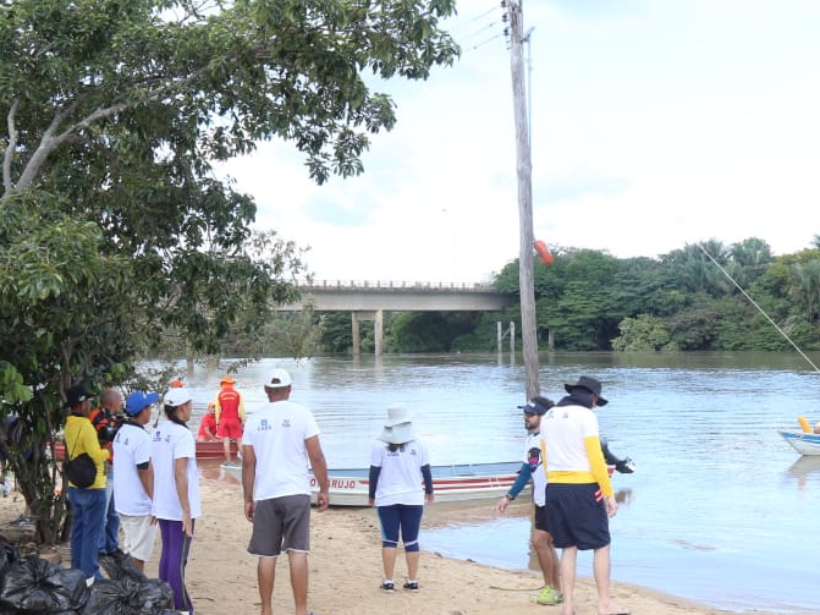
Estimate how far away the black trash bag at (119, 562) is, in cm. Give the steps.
Edge pixels: (99, 564), (143, 564)
Real size: about 29.5 cm
Size in the image = 143 - 99 = 44 px
Focal length: about 1060 px
Depth = focal length * real size / size in the image = 1060 * 29.5 / 44 = 710.7 cm
